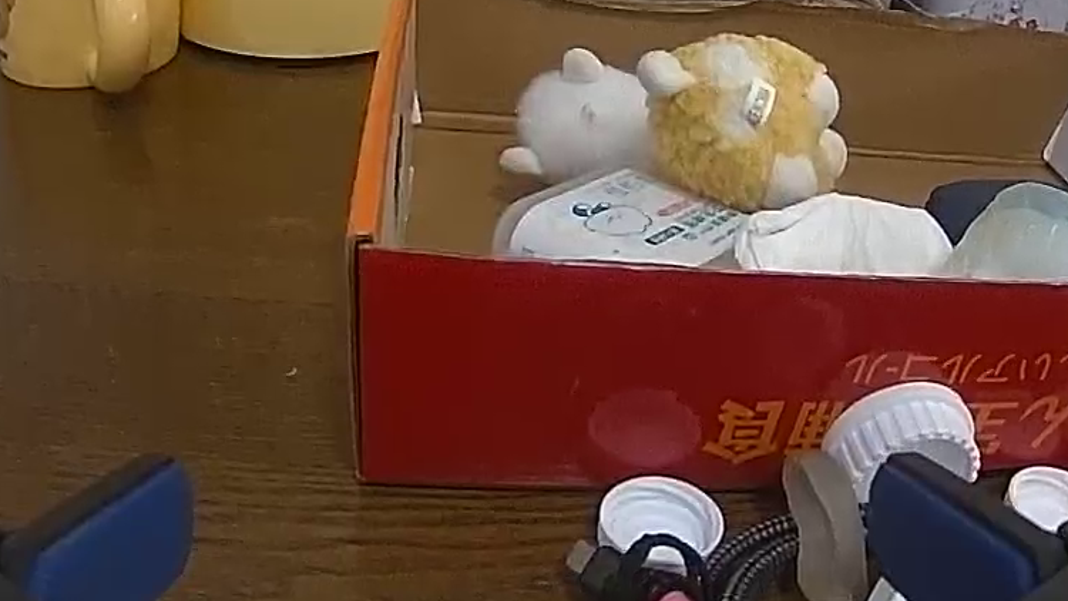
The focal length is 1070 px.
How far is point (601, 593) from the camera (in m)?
0.219
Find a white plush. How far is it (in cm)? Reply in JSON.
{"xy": [583, 120], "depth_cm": 37.6}
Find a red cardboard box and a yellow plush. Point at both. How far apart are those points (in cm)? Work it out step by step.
Red cardboard box: at (487, 370), depth: about 24.5 cm
Yellow plush: at (741, 107), depth: about 30.3 cm
Difference in the image plane: about 9.7 cm
Depth difference = 30.3 - 24.5 = 5.8 cm
Straight-line distance = sqrt(difference in the image plane^2 + depth difference^2) = sqrt(9.7^2 + 5.8^2) = 11.3 cm
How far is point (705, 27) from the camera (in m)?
0.446
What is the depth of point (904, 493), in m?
0.128
